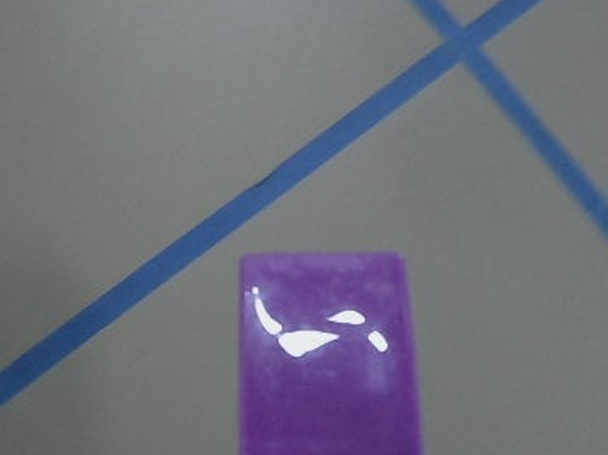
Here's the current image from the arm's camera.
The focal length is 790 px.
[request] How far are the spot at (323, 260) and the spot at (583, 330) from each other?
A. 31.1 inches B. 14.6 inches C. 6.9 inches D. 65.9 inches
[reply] C
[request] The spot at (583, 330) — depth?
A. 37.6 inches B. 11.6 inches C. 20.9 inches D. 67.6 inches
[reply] B
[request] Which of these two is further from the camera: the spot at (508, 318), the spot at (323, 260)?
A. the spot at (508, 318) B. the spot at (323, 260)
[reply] A
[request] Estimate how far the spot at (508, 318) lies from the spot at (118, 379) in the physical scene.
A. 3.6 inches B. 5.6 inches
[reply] B
